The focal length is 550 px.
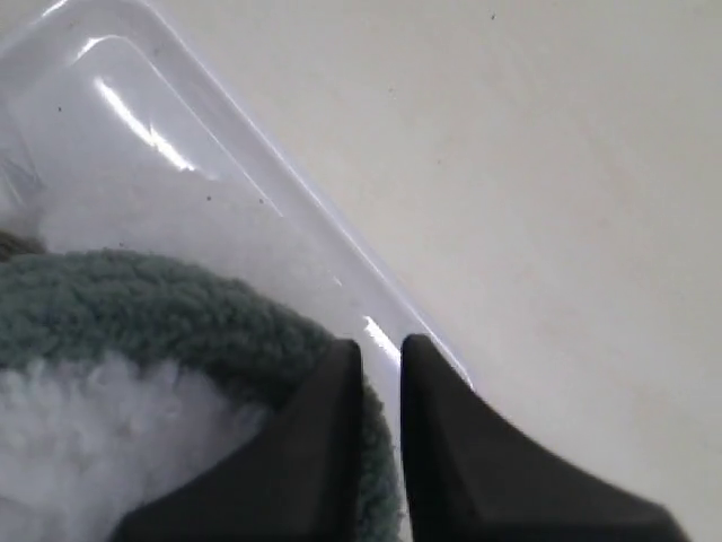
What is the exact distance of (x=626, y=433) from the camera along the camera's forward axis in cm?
29.0

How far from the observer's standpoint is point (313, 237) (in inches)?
10.14

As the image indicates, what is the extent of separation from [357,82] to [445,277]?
0.101 m

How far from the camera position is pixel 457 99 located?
26.9cm

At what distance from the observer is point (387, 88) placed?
0.263 m

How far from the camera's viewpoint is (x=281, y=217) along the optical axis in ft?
0.837

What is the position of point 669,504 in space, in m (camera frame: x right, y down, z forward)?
(0.163, 0.135, 0.295)

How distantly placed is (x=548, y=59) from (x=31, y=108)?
0.237m

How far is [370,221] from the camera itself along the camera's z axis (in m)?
0.264

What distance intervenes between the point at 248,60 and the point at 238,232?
7.7 cm

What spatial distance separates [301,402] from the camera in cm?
8.8

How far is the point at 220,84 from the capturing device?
25.0cm

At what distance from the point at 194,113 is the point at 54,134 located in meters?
0.058

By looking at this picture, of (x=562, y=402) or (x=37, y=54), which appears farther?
(x=562, y=402)

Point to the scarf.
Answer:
(147, 305)

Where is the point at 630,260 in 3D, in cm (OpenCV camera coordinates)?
(13.9, 0.6, 28.8)

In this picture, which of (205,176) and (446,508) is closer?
(446,508)

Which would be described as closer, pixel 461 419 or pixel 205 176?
pixel 461 419
